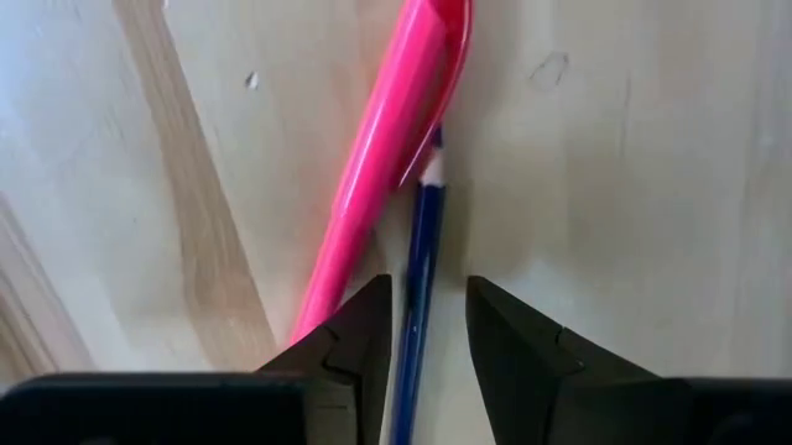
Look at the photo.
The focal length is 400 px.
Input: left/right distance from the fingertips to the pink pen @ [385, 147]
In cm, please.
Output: 1.3 left
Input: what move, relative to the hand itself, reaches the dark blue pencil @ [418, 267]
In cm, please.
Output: 0.5 left, 0.9 up, 0.2 back
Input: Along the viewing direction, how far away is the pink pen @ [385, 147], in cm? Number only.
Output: 9.5
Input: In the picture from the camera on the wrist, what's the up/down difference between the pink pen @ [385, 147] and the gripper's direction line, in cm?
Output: 4.0 up
